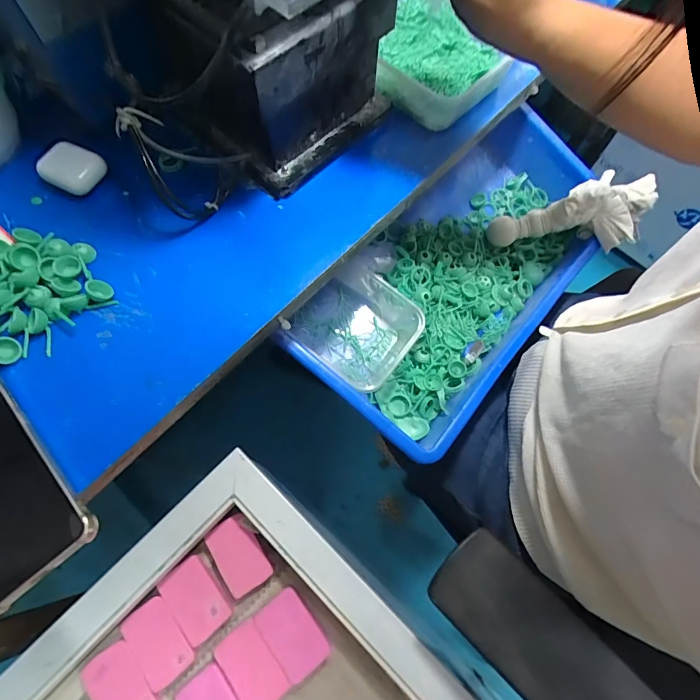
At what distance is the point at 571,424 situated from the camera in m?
0.311

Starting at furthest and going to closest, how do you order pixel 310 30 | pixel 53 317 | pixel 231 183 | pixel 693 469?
pixel 231 183, pixel 53 317, pixel 310 30, pixel 693 469

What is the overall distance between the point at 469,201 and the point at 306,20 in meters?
0.346

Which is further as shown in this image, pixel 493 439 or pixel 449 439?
pixel 493 439

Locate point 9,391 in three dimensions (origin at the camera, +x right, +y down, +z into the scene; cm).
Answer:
(-24.8, 3.0, 30.2)

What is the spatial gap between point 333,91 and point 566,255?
1.158ft

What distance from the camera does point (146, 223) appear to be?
1.216 feet

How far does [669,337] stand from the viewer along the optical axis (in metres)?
0.218

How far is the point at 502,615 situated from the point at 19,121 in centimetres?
60.8

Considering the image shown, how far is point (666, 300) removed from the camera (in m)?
0.255

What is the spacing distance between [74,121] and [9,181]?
0.084m

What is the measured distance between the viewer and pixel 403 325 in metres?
0.487

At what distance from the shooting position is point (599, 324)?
321 millimetres

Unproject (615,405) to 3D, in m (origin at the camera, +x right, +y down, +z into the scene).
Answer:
(0.157, 0.033, 0.245)

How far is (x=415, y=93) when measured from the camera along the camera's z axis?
1.309 ft

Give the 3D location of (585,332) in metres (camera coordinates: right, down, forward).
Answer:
(0.192, -0.014, 0.336)

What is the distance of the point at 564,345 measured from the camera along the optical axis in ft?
1.177

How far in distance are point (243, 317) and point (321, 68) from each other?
20.1 centimetres

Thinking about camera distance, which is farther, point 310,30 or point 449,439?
point 449,439

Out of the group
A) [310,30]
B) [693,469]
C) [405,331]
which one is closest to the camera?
[693,469]

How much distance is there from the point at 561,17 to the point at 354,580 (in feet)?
1.587

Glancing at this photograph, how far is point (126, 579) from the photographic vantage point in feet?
1.276

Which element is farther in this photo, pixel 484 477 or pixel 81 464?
pixel 484 477
